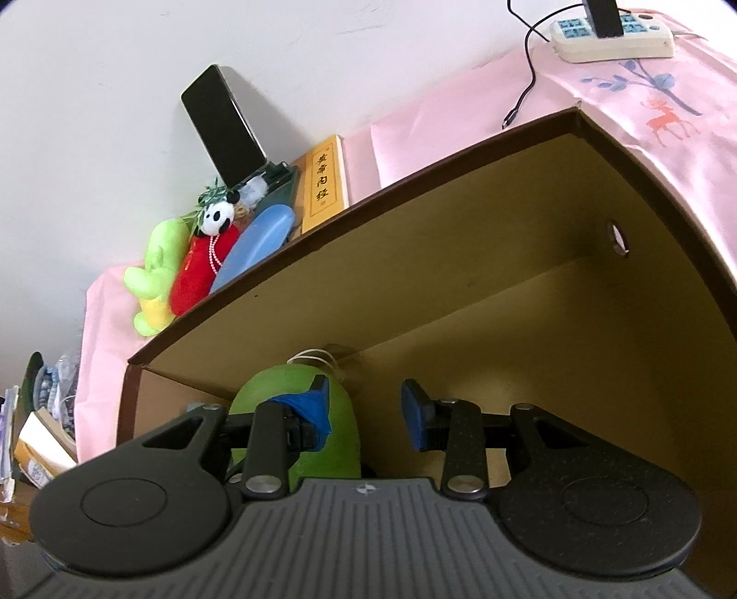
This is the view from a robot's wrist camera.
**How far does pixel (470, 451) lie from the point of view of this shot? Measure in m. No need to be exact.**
Its depth is about 0.07 m.

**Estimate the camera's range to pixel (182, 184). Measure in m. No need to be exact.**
Somewhere near 0.42 m.

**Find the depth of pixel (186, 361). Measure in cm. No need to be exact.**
Pixel (186, 361) sits about 21 cm away.

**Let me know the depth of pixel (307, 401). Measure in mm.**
It's 100 mm away.

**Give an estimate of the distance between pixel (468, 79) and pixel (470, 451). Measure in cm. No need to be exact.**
roughly 42 cm

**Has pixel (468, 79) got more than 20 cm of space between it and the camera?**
yep

